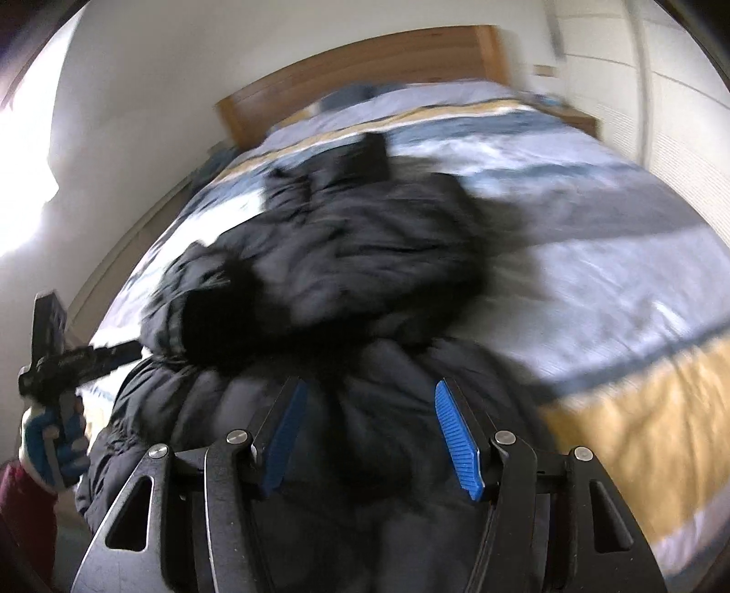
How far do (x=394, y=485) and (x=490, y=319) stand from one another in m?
0.181

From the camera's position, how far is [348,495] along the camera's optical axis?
0.164 meters

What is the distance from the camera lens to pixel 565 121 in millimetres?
1032

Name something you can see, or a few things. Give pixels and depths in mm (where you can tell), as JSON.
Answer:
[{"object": "striped bed", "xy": [615, 283]}, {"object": "black padded jacket", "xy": [365, 255], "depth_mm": 259}]

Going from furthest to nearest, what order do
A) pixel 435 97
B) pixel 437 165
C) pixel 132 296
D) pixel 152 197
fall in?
pixel 152 197 > pixel 435 97 > pixel 132 296 > pixel 437 165

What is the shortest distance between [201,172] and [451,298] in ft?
6.543

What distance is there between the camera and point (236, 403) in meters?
0.210

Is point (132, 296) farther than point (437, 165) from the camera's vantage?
Yes

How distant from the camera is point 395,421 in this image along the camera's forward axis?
0.194 metres

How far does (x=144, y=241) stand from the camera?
1267mm

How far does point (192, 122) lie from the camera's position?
54.42 inches

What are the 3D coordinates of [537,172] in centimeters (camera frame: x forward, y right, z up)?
(43.9, 33.1, 27.4)

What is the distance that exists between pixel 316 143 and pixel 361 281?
1108mm

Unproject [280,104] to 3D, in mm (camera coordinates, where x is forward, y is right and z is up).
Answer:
(1358, -564, 1291)

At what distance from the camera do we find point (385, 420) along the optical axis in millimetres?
195

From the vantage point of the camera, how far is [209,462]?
5.9cm

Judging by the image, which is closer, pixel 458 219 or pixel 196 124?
pixel 458 219

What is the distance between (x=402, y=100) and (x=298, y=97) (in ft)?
2.292
